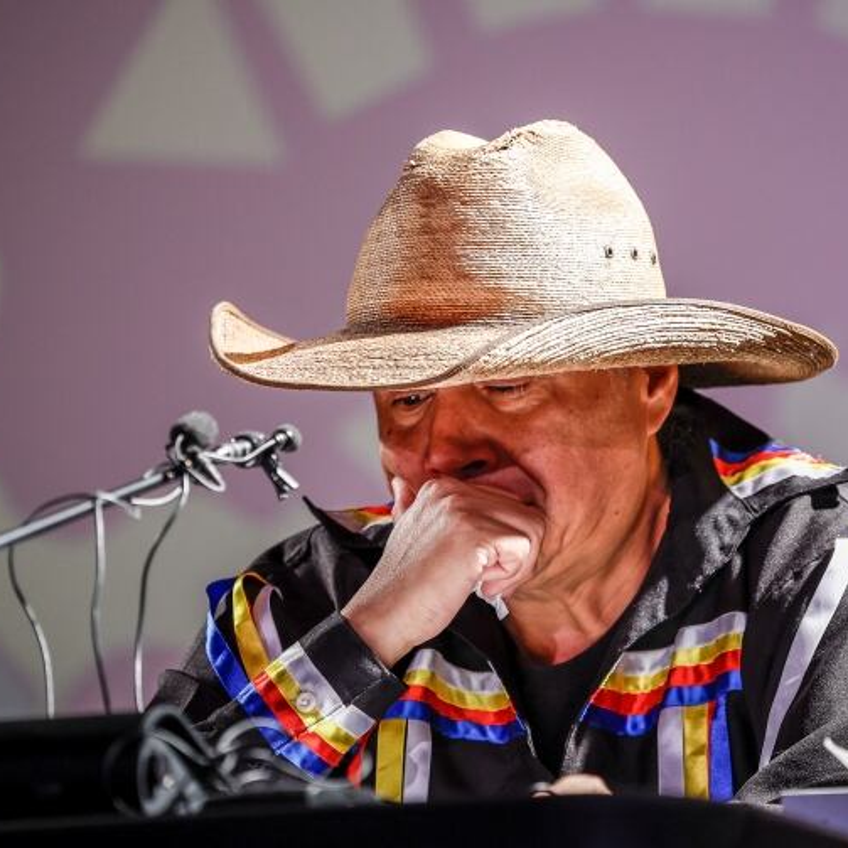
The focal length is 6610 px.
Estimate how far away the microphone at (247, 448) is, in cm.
349.9
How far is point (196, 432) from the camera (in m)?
3.456
